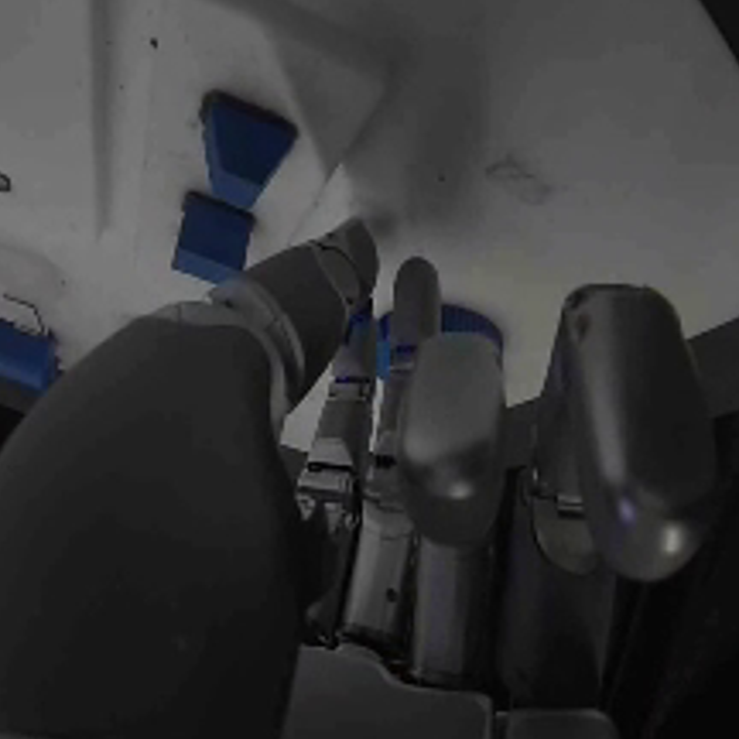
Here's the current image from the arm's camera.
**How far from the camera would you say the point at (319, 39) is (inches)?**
3.7

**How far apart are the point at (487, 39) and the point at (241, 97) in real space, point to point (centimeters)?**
5.9

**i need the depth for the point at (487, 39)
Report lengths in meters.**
0.096

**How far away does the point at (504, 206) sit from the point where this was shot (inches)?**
5.5

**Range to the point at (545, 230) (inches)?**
5.8

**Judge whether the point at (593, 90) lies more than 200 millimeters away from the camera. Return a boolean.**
False

